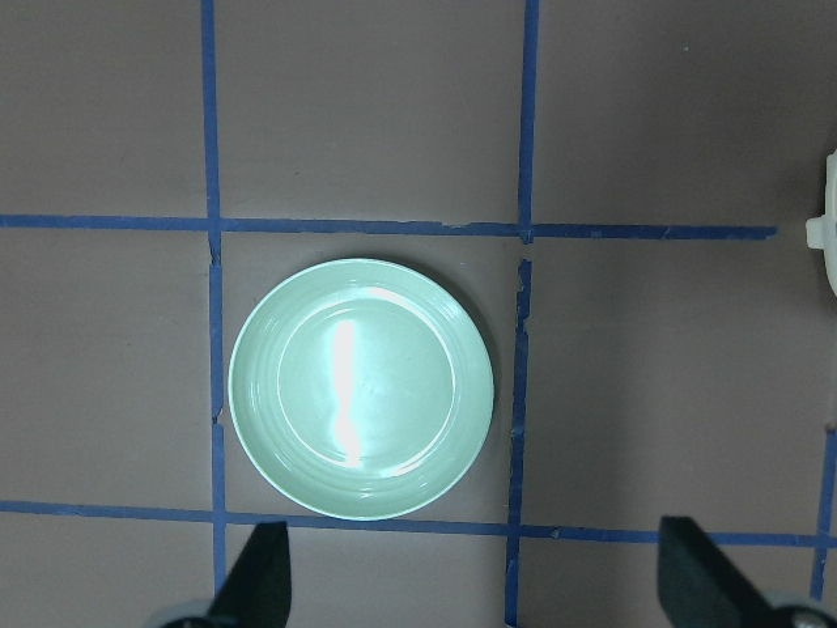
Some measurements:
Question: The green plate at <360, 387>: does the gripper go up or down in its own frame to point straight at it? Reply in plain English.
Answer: Go down.

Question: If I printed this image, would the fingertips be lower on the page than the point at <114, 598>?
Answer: No.

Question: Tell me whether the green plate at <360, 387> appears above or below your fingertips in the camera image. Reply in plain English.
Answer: In the camera image, the green plate at <360, 387> is above the fingertips.

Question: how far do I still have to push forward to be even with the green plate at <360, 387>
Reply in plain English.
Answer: The green plate at <360, 387>: 32.1 cm.

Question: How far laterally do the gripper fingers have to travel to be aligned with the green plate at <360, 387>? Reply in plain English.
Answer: That's 6.2 cm left.

